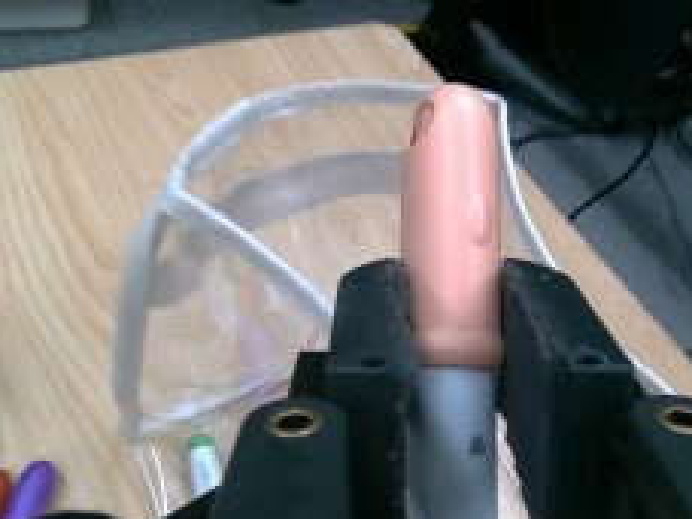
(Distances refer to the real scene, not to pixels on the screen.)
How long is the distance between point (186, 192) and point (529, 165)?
5.060ft

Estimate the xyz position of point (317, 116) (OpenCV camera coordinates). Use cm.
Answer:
(-1.2, -6.2, 28.8)

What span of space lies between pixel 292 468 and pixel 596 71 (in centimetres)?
180.3

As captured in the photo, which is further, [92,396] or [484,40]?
[484,40]

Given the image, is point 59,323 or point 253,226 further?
point 59,323

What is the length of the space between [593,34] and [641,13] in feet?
0.40

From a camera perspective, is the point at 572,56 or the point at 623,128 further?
the point at 623,128

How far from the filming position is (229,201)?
28.2 centimetres

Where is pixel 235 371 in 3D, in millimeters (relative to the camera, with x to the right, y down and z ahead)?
(-65, 67, 397)

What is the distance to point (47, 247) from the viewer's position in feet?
1.45

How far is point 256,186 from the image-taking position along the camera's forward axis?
0.973 ft

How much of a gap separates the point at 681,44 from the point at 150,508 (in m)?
1.77

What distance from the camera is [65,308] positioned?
1.362ft

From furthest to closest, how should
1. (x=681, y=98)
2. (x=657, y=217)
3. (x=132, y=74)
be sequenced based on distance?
(x=681, y=98) > (x=657, y=217) > (x=132, y=74)

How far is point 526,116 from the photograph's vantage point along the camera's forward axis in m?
1.77

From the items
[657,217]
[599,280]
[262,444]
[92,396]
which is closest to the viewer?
[262,444]

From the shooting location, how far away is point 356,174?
0.32m

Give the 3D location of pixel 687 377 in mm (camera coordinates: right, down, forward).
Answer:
(250, 87, 463)

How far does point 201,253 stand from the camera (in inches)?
9.80

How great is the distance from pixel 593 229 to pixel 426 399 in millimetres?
1560

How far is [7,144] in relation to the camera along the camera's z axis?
19.27 inches

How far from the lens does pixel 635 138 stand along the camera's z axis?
1.80m

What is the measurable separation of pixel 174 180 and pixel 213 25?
1630 millimetres
